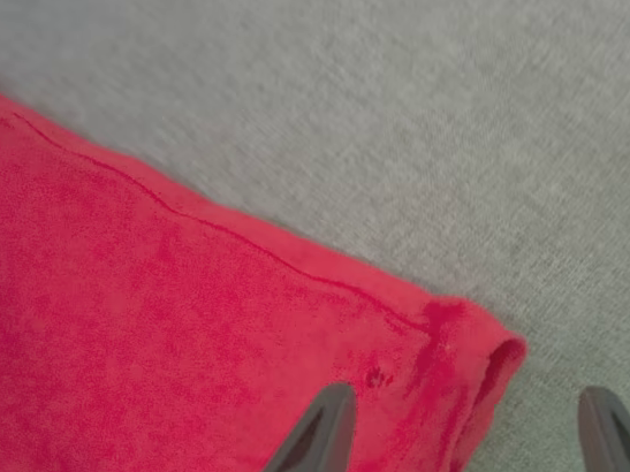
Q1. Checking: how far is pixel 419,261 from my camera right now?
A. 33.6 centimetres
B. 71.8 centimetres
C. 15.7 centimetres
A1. C

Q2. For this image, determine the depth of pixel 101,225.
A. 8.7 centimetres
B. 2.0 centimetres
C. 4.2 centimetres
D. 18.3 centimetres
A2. D

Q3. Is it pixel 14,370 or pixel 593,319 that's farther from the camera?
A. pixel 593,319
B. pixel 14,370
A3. B

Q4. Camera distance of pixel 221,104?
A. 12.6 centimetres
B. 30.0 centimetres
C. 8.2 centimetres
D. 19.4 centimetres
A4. D

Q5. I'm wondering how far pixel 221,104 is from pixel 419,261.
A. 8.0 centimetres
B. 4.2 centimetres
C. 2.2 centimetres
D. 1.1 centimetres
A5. A

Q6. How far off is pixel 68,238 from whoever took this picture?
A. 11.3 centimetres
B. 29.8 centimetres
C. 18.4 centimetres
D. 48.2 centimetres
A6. C

